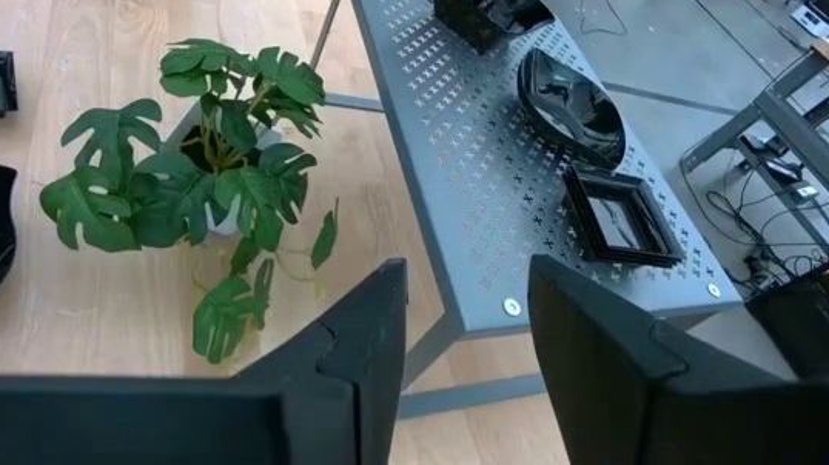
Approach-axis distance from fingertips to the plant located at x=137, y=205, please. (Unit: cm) Looks like 16.3 cm.
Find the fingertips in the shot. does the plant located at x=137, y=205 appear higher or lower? The plant located at x=137, y=205 is higher in the shot.
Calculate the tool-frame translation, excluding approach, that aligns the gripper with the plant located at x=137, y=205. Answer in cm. To line the gripper up with the plant located at x=137, y=205 in its own frame, it should move 16.8 cm to the left and 5.0 cm down.
